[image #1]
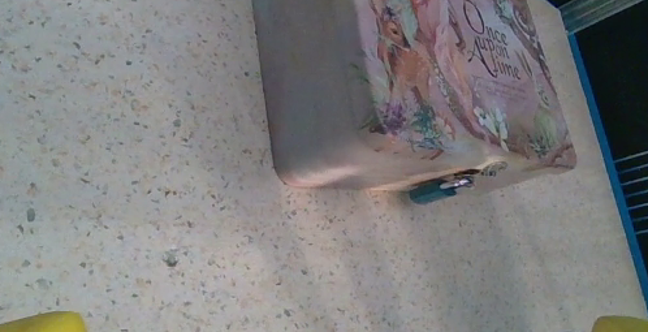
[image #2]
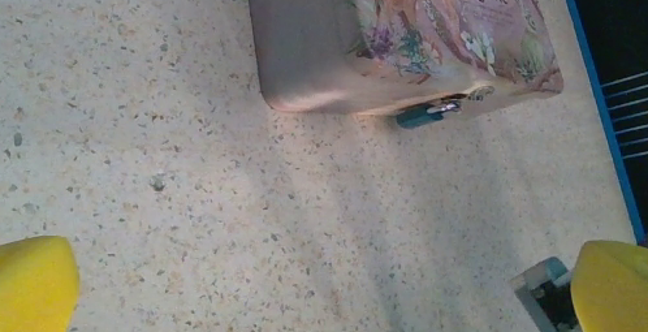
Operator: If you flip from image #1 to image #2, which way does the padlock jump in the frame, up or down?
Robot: up
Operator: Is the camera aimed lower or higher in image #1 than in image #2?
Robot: higher
